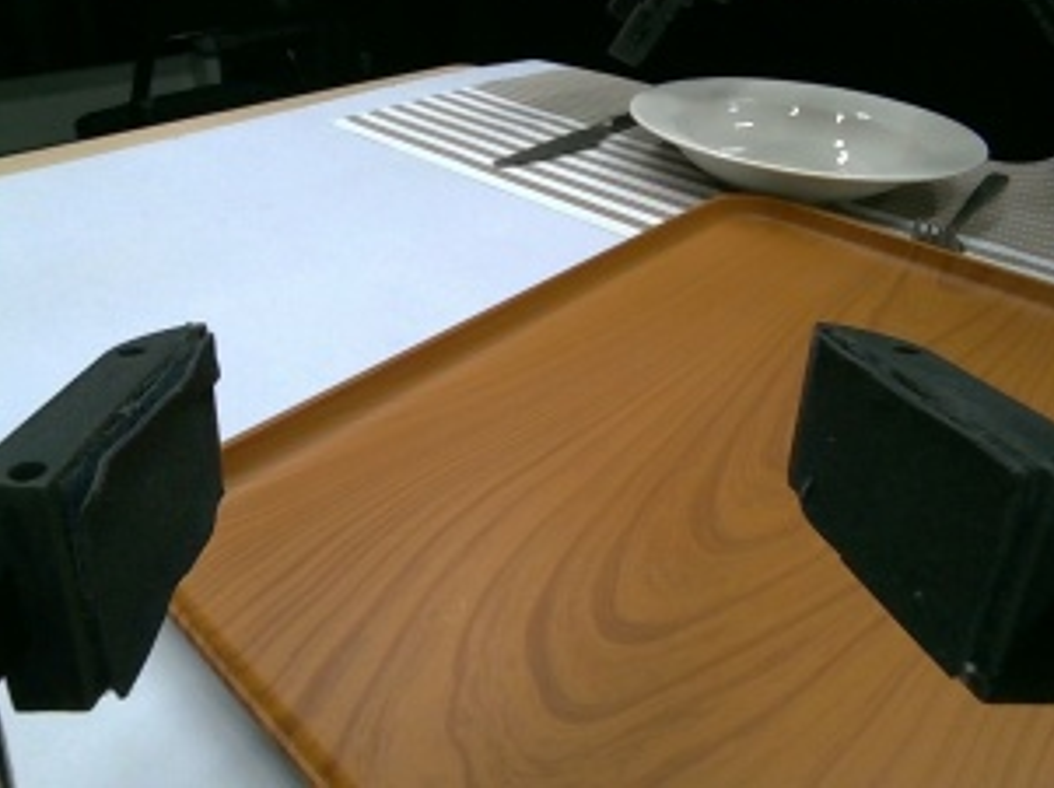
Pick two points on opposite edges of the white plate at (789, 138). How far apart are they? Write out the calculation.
True span ≈ 19.4 cm
Edge pixels: (640, 120), (980, 163)
Span in the image = √((980 - 640)² + (163 - 120)²) = 343 px
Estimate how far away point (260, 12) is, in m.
1.395
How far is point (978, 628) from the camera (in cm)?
7.4
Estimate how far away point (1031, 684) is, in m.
0.073
